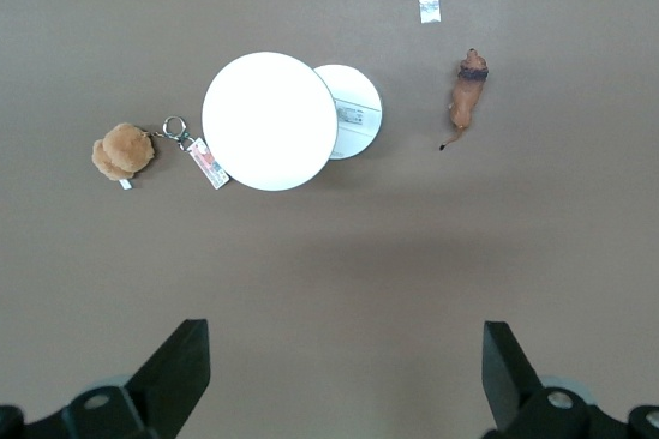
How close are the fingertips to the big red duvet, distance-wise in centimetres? not in frame
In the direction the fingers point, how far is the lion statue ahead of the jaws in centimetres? 39.0 cm
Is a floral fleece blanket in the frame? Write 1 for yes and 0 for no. 0
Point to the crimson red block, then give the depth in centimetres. no crimson red block visible
